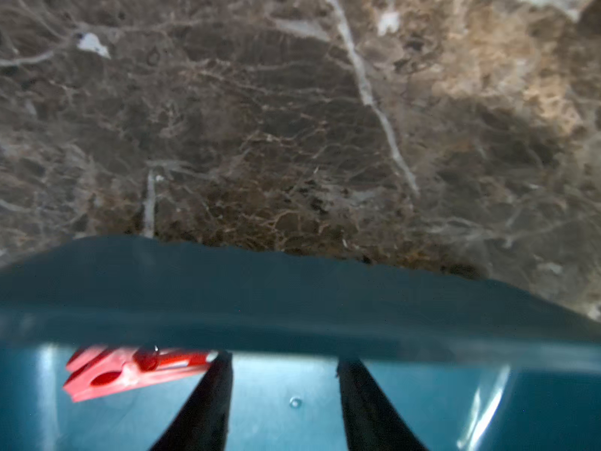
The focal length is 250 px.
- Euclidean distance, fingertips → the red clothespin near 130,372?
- 5.5 cm
